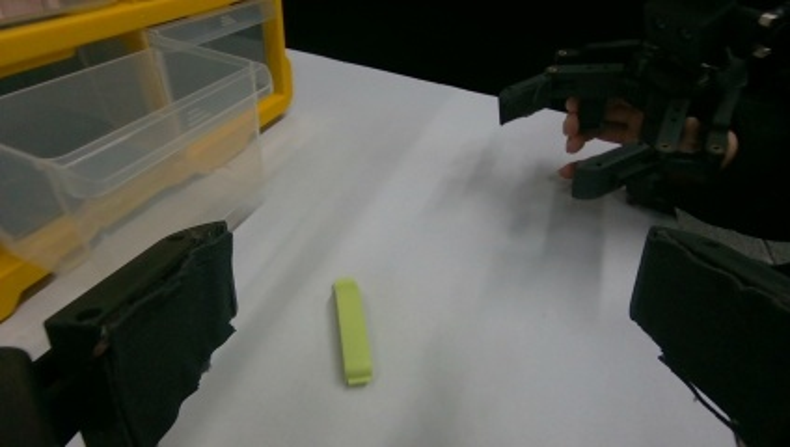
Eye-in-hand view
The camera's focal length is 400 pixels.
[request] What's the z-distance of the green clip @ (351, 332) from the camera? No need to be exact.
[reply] 20 cm.
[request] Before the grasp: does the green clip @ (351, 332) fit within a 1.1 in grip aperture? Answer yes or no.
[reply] Yes.
